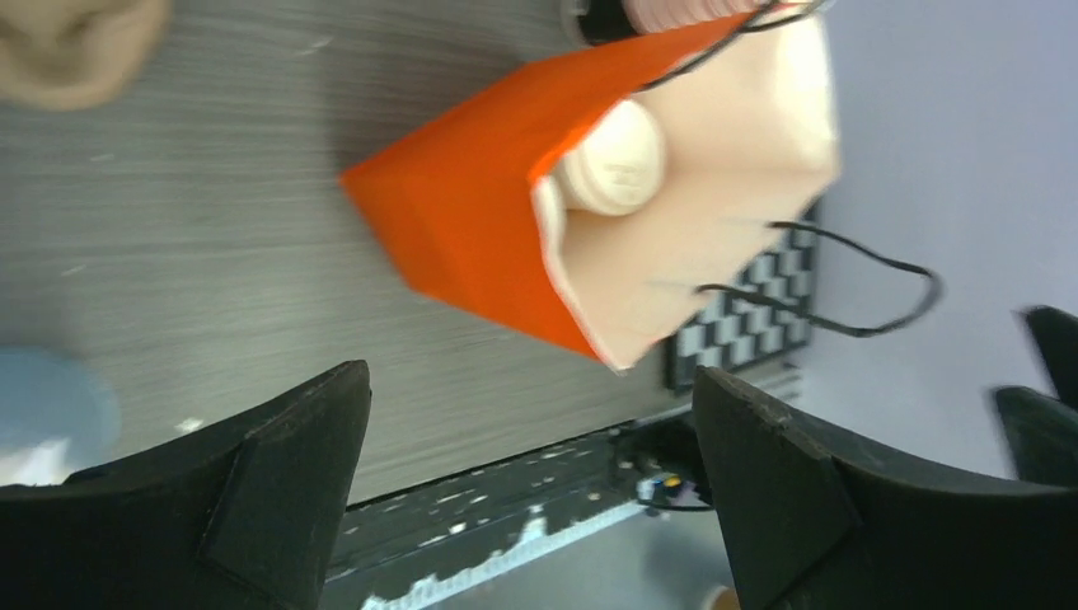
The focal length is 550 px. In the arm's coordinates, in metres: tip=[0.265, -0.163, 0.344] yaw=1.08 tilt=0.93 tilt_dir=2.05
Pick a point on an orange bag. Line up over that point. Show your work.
Orange bag: pixel (439, 191)
Going straight down, the gripper lands at: (268, 278)
Gap right in the picture ≈ 0.054 m
Gap up in the picture ≈ 0.057 m
Picture right, in the arm's axes = (cos(yaw), sin(yaw)) = (cos(1.08), sin(1.08)) = (0.471, 0.882)
Picture up, in the arm's axes = (-sin(yaw), cos(yaw)) = (-0.882, 0.471)
Move = gap right * picture right + gap up * picture up = 0.054 * (0.471, 0.882) + 0.057 * (-0.882, 0.471) = (-0.025, 0.074) m
New position = tip + move = (0.265, -0.163) + (-0.025, 0.074) = (0.240, -0.089) m
Length of the move = sqrt((-0.025)^2 + 0.074^2) = 0.078 m
Lined up before the move (within 0.02 m)? 0.078 >= 0.02, so no
